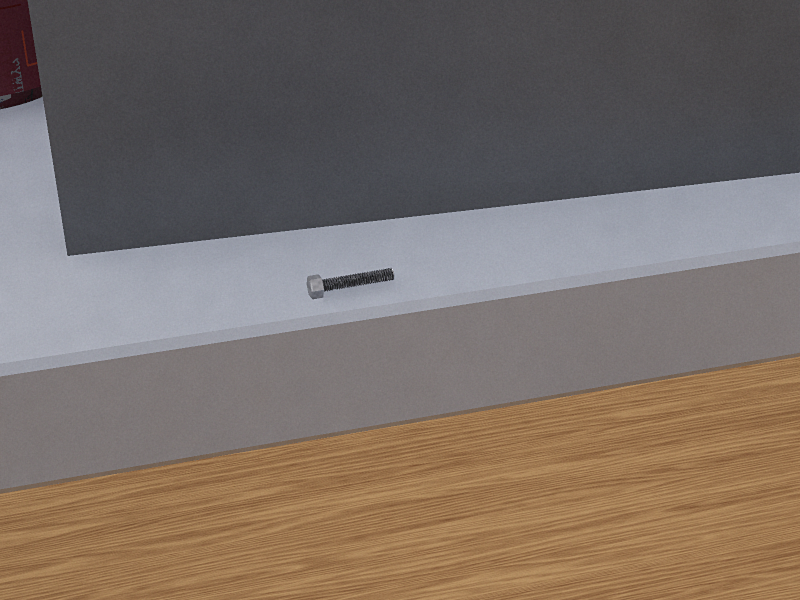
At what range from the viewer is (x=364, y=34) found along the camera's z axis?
14.01 inches

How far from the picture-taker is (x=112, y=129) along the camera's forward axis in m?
0.354

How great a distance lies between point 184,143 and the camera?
0.358 meters

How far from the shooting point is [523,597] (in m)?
1.372

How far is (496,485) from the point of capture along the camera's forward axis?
158.2 centimetres

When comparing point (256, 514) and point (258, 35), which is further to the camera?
point (256, 514)

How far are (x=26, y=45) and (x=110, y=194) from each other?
187 mm

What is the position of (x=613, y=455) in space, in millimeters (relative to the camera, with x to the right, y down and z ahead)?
(240, 175, 1629)

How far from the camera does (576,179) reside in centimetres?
37.8

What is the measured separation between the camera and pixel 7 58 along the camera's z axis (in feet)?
1.699

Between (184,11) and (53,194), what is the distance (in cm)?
9.3

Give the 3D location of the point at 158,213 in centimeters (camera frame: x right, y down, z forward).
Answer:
(-6.0, -2.2, 36.3)

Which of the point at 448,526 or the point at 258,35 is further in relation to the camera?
the point at 448,526

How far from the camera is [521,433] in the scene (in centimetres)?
169.6

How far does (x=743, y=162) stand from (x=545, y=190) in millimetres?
54

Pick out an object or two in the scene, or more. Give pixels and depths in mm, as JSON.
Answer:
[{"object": "bolt", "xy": [346, 281], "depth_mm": 323}]

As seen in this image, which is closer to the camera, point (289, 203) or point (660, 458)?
point (289, 203)

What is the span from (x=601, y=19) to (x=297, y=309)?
4.47 inches
